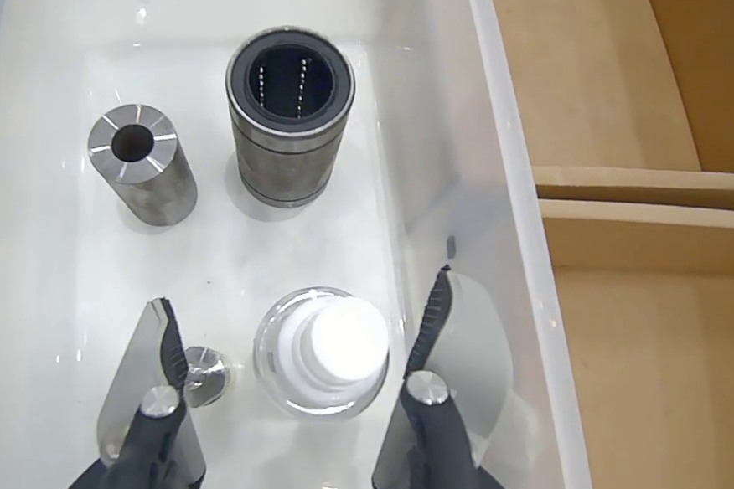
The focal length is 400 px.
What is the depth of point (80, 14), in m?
0.209
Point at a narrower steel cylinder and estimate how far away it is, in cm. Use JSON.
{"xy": [142, 166], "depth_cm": 16.8}
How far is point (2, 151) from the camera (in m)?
0.159
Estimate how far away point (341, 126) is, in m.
0.162
